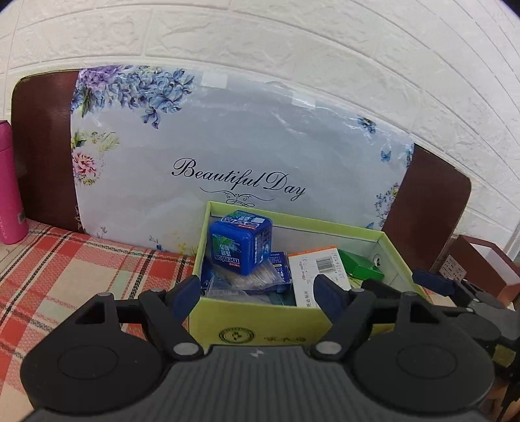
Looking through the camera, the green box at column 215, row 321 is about 19.8 centimetres away.
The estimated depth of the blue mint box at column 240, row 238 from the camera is 24.9 centimetres.
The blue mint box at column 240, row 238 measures 7.7 centimetres across.
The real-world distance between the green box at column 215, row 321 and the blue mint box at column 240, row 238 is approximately 9.0 centimetres.
